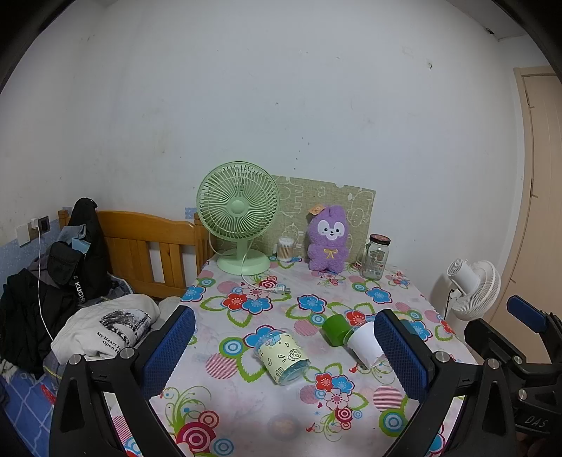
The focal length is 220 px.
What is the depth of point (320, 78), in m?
0.585
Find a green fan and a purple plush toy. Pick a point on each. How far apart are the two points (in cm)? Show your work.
Green fan: pixel (239, 194), depth ≈ 52.0 cm
Purple plush toy: pixel (328, 229), depth ≈ 69.0 cm
Offset across the image ≈ 26.9 cm
Depth offset = 69.0 − 52.0 = 17.0 cm
Distance = √(offset across the image² + depth offset²) = √(26.9² + 17.0²) = 31.8 cm
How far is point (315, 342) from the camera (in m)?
0.403
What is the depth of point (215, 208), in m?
0.528
